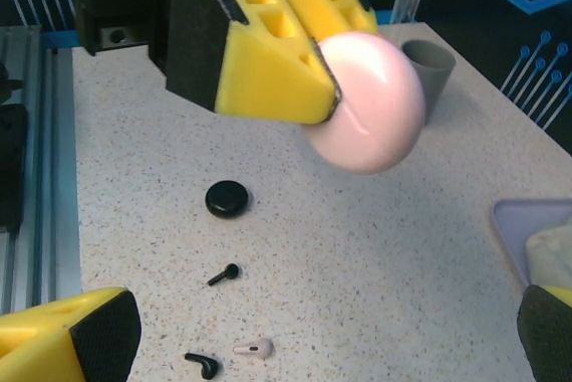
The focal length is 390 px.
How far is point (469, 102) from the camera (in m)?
0.697
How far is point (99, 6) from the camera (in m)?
0.139
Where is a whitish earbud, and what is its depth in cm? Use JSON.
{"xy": [259, 348], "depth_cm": 35.1}
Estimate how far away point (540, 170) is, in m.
0.597
